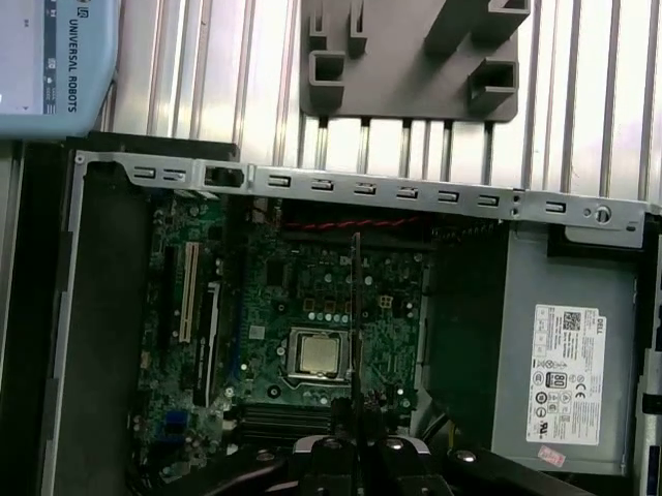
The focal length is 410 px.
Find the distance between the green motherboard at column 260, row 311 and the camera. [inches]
14.4in.
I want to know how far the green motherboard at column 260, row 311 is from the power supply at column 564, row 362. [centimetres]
23.7cm.
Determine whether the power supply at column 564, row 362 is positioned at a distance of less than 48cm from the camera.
Yep.
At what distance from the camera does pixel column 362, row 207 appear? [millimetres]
227mm.
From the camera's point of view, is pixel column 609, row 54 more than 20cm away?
Yep.
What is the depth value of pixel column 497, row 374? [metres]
0.231m.
